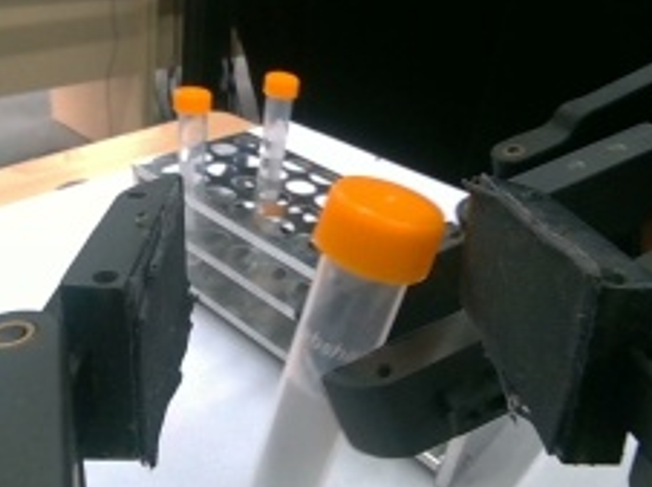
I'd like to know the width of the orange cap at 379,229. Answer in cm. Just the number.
2.0
